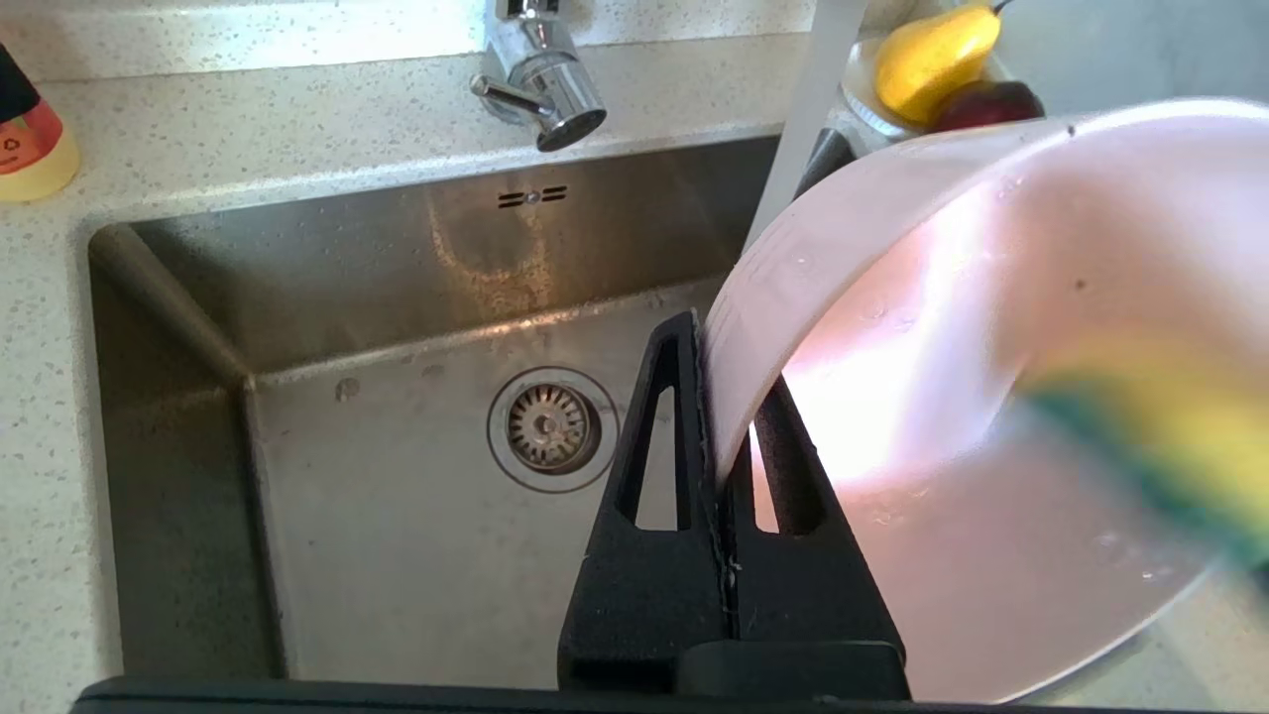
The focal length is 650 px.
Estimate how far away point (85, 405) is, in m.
0.317
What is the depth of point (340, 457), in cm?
54.4
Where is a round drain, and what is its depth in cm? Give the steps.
Location: (552, 415)
Endpoints: (552, 368), (552, 492)
Apparent span = 492 - 368 = 124 px
Real span ≈ 11.7 cm
Depth = focal length · real span / apparent span = 650 · 11.7 / 124 = 61.3 cm
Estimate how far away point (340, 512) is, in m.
0.525
